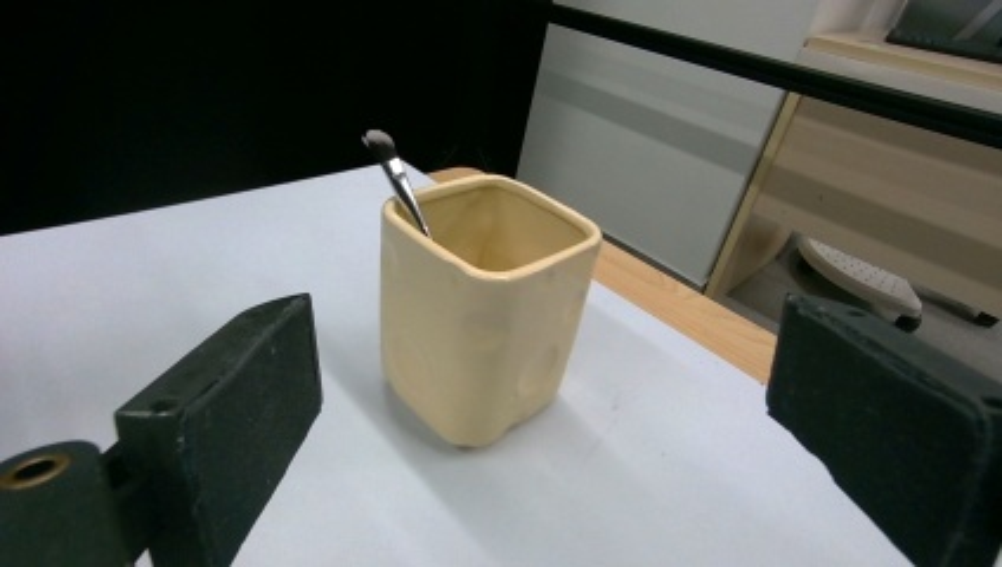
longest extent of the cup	13.5 centimeters
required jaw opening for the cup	9.5 centimeters
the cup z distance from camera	19.3 centimeters
